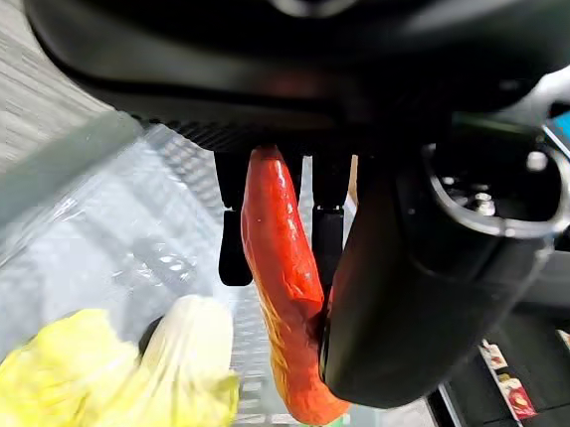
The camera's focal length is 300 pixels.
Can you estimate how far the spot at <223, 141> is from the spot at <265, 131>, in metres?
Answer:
0.012 m
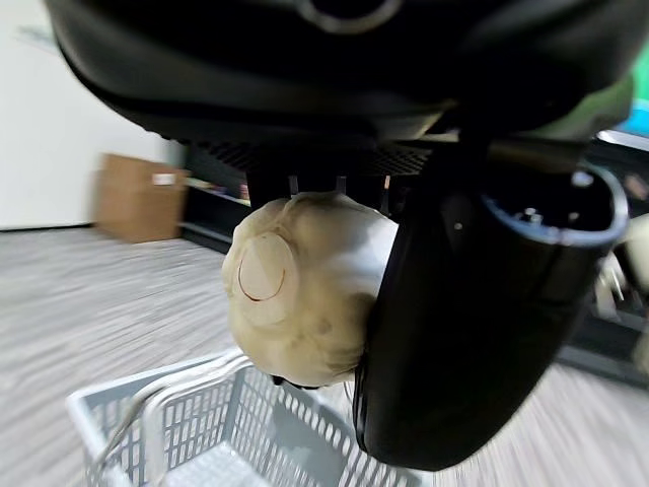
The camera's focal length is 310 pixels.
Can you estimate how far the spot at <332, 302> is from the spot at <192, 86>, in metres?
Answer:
0.056 m
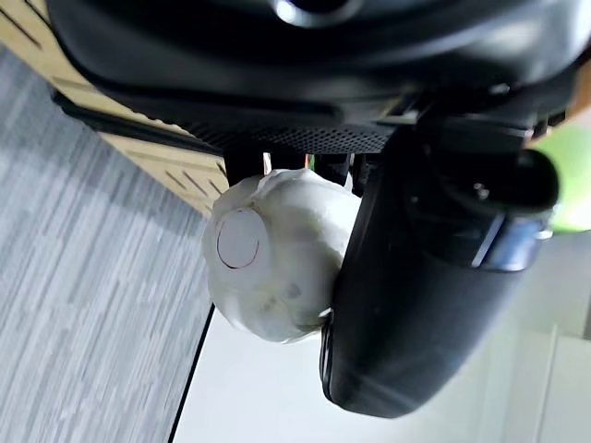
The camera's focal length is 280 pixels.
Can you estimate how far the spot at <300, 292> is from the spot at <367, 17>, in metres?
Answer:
0.068 m
